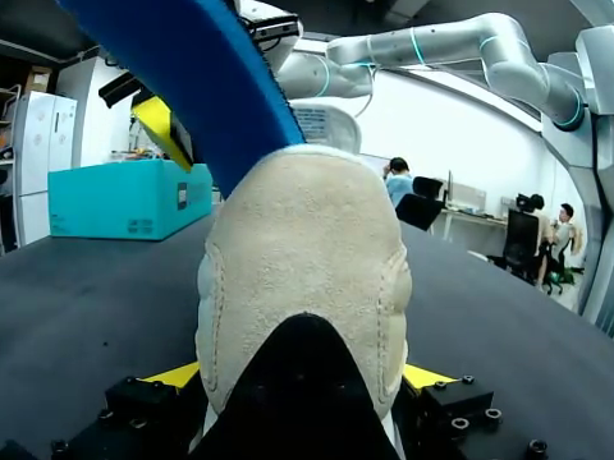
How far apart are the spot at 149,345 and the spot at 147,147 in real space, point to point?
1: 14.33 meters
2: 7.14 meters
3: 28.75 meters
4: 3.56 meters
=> 4
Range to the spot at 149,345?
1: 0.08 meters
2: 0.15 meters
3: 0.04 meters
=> 2
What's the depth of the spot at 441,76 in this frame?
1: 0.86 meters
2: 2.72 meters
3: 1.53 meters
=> 2
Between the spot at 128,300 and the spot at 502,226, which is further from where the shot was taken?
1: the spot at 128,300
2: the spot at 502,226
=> 2
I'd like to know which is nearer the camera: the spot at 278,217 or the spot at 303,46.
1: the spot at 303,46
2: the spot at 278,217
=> 2
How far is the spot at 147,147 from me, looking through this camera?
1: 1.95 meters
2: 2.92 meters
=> 2
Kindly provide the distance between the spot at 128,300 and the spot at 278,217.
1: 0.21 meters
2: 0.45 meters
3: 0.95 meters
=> 1
